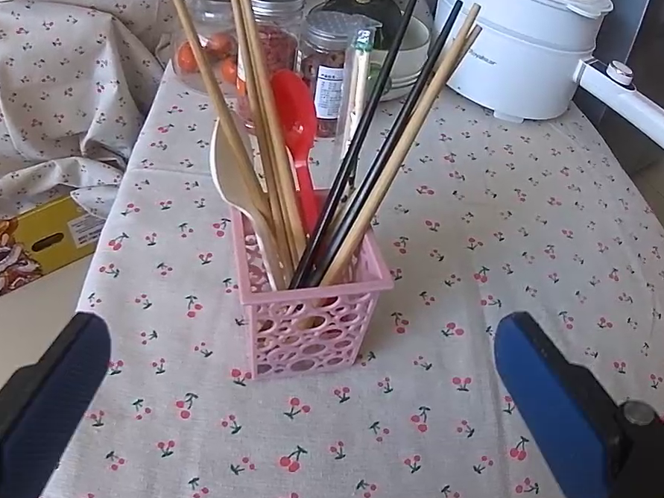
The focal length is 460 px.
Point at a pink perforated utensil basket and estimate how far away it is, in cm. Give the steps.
Position in the image: (305, 329)
Edges: (238, 294), (392, 280)
Apparent size = √((392 - 238)² + (294 - 280)²) = 155 px
Physical size ≈ 7.6 cm
Depth = focal length · physical size / apparent size = 460 · 7.6 / 155 = 22.6 cm
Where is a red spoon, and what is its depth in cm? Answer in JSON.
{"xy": [293, 101], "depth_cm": 24.5}
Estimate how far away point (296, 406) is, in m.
0.266
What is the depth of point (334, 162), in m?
0.444
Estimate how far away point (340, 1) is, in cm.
50.4
